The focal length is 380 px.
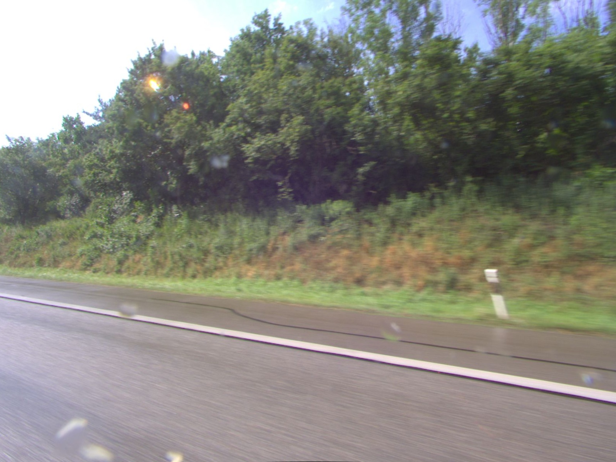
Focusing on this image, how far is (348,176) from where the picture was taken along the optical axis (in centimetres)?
1970

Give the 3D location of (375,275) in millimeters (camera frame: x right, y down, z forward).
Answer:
(2075, 1313, 11549)

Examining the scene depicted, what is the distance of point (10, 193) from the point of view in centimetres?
3238

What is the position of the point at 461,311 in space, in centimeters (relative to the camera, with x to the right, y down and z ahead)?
(335, 169, 817)

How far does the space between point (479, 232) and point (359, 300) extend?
4.54 m

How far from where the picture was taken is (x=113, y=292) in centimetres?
1104

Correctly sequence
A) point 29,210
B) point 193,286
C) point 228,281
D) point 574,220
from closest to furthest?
1. point 574,220
2. point 193,286
3. point 228,281
4. point 29,210

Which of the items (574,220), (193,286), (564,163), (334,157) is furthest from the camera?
(334,157)

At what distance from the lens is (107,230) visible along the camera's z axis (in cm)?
2162

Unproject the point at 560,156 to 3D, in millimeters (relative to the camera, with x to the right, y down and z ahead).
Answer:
(9873, -2805, 14720)

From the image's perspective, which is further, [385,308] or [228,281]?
[228,281]

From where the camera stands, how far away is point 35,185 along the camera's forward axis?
33730mm

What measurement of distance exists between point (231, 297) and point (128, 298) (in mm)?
2718

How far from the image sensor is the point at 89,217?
27500mm

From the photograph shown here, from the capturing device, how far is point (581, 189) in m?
11.8

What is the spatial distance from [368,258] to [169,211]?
13993 mm

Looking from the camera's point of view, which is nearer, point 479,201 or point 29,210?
point 479,201

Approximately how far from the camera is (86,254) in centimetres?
2118

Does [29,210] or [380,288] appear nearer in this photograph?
[380,288]

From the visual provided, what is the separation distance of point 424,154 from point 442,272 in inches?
242

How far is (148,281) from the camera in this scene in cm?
1396

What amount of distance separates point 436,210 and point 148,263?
42.8 ft

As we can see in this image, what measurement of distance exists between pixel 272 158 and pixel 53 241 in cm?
1638
